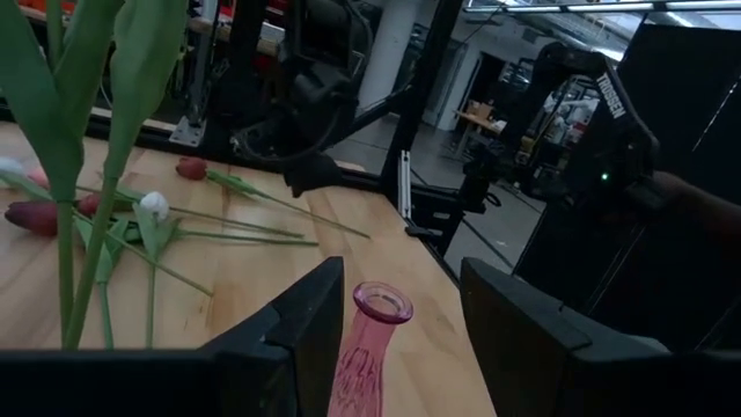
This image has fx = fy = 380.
[request] you're the gripper. is the green stem at pixel <63, 206> less than 0.3 m from your fingertips?
[reply] yes
[request] What distance along the pointing axis separates the jaws from the dark red tulip at pixel <31, 214>?
[reply] 0.247 m
[request] Sideways distance, fingertips to the dark red tulip at pixel <31, 214>?
[reply] left: 0.349 m
